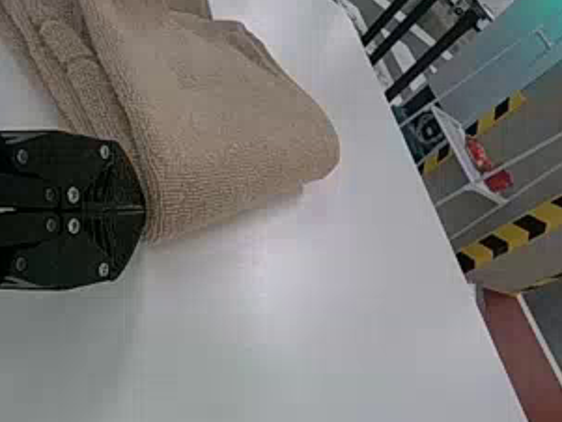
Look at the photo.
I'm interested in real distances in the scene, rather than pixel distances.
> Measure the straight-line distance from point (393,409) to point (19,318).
226 mm
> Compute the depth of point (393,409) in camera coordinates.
267 mm
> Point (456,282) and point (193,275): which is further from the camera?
point (456,282)
